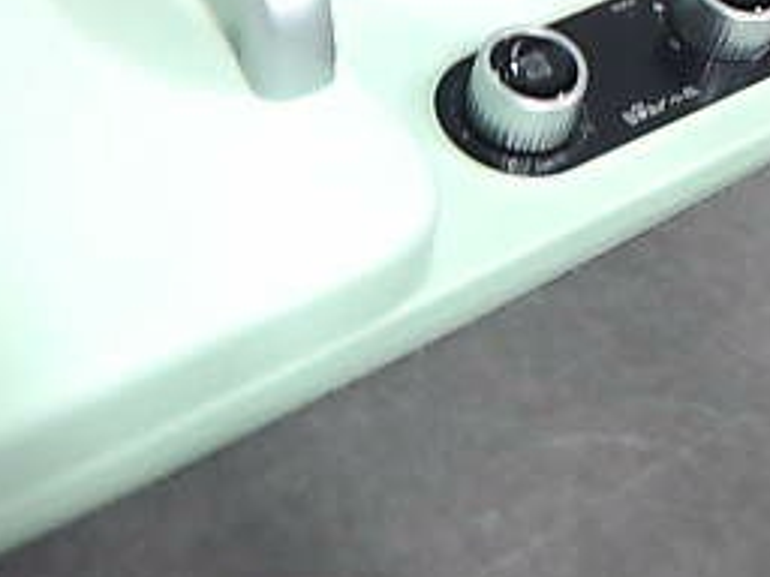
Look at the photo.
Prompt: Stitching this image onto the right end of a panorama, would the knob near [527, 82] sit nearer the stitch line than the far edge?
Response: no

Prompt: Looking at a transparency of this image from the side where it reads correctly, is the knob near [527, 82] to the left or right?
Response: right

